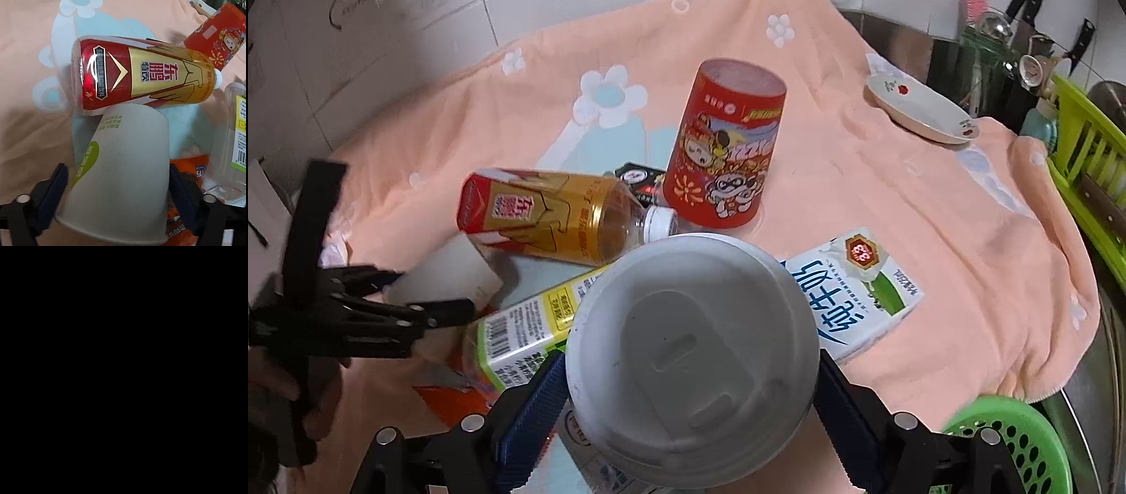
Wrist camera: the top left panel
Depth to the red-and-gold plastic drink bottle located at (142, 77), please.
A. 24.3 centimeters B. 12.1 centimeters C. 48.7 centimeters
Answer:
B.
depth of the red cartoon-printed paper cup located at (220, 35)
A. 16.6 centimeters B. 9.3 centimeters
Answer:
A.
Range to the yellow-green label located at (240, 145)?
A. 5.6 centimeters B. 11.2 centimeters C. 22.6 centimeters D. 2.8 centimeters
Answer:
B.
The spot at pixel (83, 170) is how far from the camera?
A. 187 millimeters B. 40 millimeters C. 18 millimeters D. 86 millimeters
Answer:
D.
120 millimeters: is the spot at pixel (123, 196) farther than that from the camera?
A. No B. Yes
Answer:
A.
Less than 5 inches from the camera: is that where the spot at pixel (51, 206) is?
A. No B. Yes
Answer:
B.
